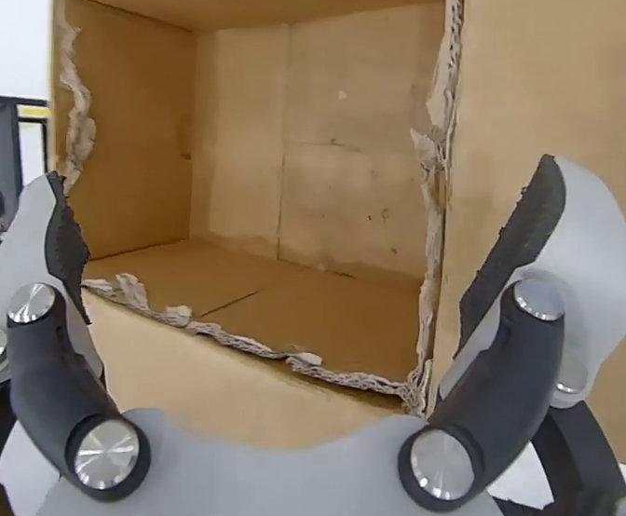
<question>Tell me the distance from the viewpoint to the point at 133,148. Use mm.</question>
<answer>About 376 mm.</answer>
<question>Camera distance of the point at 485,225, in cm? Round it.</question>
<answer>It's 19 cm away.</answer>
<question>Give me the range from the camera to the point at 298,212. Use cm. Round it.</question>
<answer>40 cm, roughly.</answer>
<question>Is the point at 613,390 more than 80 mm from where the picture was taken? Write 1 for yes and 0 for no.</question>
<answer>1</answer>
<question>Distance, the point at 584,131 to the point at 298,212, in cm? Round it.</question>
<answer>Roughly 27 cm.</answer>
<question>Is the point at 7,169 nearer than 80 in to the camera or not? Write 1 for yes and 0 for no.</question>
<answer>1</answer>
